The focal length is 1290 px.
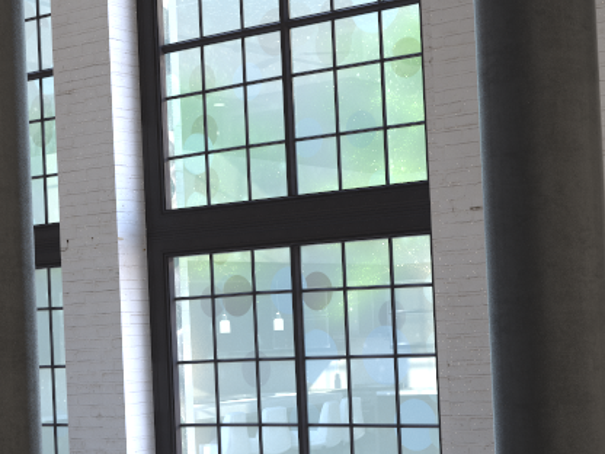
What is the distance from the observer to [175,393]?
882cm

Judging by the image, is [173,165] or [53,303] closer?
[173,165]

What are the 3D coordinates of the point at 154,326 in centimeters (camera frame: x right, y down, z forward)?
(-99, 68, 893)

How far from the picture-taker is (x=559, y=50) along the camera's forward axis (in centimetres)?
530

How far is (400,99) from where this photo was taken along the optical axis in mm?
7803

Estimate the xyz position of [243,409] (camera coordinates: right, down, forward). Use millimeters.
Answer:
(-380, 1192, 8494)

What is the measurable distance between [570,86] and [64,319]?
482 centimetres

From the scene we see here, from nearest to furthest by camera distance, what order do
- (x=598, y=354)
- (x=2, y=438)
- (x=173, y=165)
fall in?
(x=2, y=438), (x=598, y=354), (x=173, y=165)

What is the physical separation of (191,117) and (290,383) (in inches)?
76.4

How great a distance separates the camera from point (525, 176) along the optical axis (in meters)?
5.28

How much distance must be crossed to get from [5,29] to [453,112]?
4431 mm

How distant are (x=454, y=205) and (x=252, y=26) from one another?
215cm

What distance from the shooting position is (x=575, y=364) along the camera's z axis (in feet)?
17.1

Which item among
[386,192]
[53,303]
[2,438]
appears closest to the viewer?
[2,438]

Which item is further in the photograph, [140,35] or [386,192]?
[140,35]

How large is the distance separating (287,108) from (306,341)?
148cm

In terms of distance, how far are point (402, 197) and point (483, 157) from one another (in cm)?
222

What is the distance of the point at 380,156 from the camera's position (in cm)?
788

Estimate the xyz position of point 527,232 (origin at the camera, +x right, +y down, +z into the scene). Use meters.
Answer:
(0.92, 0.02, 5.27)

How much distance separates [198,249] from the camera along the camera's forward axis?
28.5 ft

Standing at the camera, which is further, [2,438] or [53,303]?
[53,303]

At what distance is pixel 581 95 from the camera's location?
532cm

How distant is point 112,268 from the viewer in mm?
8822
